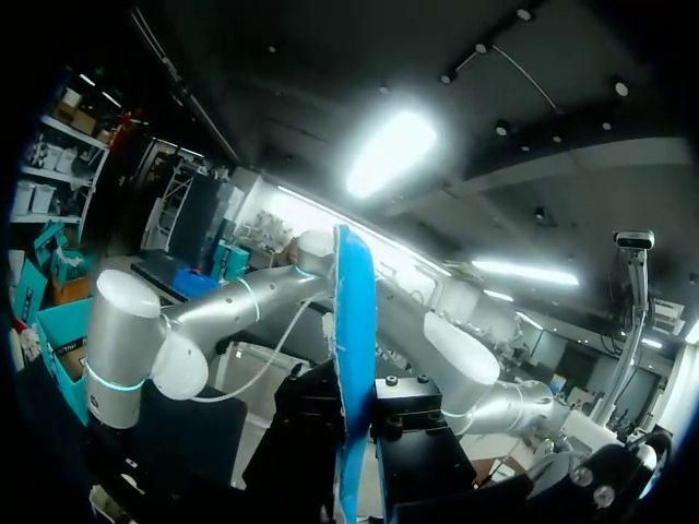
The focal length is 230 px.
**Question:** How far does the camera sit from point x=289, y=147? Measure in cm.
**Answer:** 350.1 cm

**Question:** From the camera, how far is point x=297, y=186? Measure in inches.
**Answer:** 173.3 in

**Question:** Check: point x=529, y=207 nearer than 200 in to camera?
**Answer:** yes

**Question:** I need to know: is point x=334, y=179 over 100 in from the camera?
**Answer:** yes

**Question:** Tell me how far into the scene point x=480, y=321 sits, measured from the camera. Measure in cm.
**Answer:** 522.9 cm

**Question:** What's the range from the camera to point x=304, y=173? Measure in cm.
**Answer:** 431.3 cm

